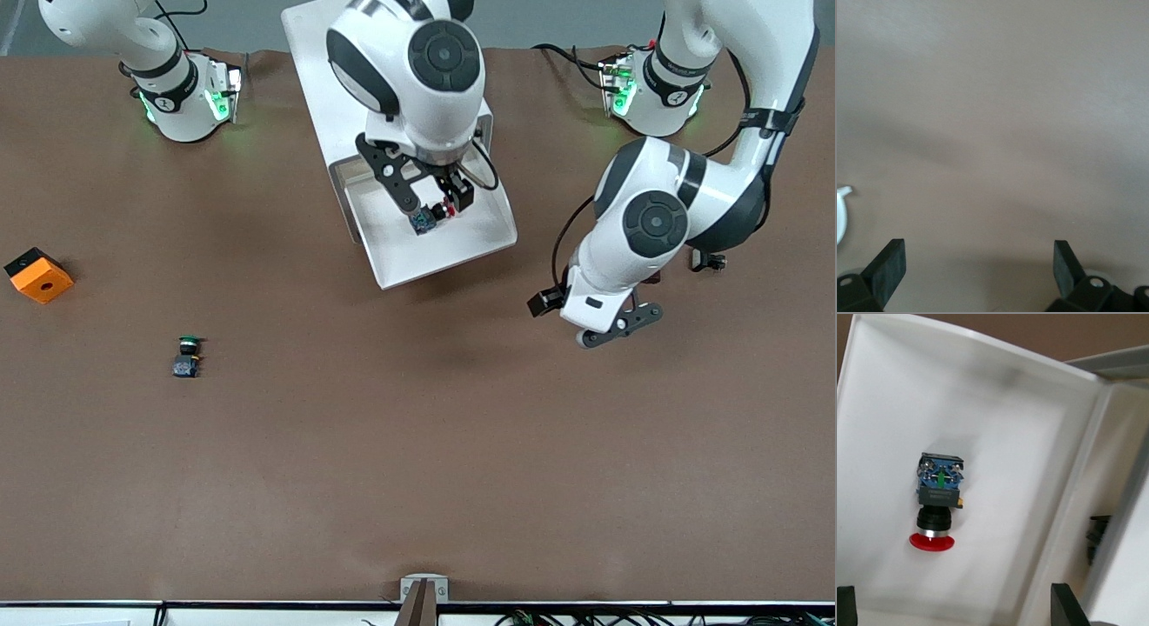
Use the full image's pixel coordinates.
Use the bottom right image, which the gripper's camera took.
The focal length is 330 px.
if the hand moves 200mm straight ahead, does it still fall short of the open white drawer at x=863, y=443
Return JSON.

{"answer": false}

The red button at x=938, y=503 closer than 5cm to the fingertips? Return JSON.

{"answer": false}

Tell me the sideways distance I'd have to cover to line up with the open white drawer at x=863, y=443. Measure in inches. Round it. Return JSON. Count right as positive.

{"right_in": -3}

